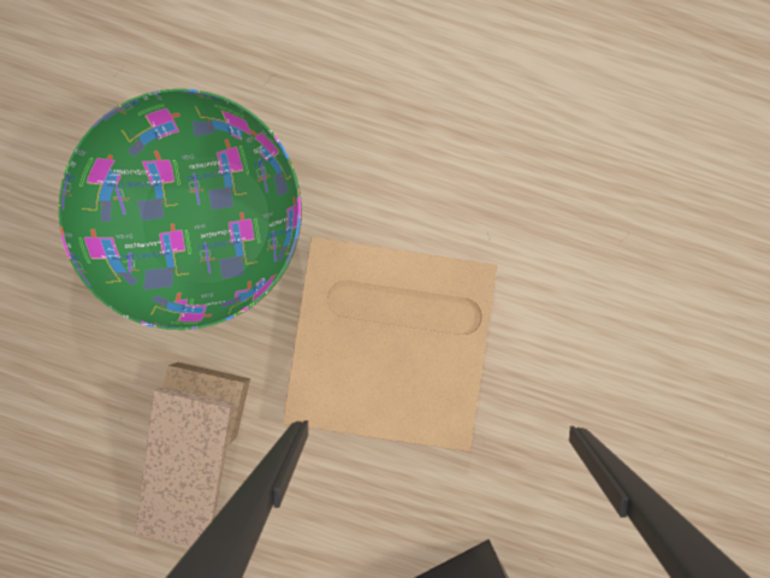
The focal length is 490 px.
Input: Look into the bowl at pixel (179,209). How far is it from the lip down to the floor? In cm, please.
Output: Around 4.7 cm
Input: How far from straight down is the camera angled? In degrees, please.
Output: Around 1 degree
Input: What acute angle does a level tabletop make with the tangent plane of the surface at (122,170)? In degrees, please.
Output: Around 48 degrees
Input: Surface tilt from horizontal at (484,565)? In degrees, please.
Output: Around 90 degrees
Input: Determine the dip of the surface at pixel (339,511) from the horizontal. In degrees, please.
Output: Around 0 degrees
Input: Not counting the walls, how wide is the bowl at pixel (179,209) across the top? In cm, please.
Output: Around 15.2 cm
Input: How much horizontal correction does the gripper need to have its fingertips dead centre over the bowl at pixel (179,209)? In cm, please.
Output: Around 17.1 cm
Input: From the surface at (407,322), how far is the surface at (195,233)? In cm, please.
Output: Around 16.8 cm
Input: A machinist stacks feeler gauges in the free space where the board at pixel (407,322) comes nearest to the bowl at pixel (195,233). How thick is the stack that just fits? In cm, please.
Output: Around 1.4 cm
